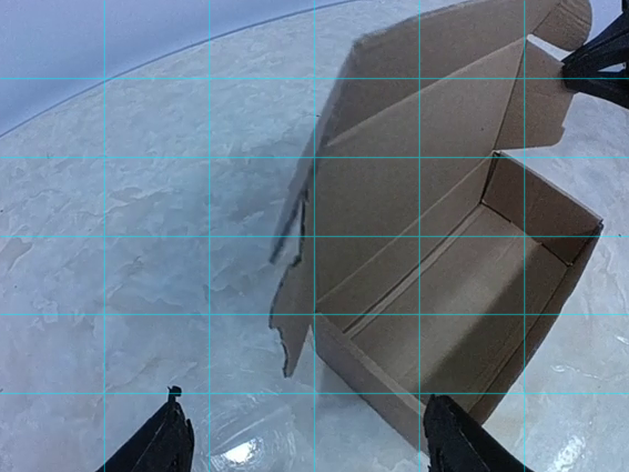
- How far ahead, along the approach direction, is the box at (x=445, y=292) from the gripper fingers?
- It's 13.5 cm.
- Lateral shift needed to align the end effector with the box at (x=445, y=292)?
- Around 9.3 cm right.
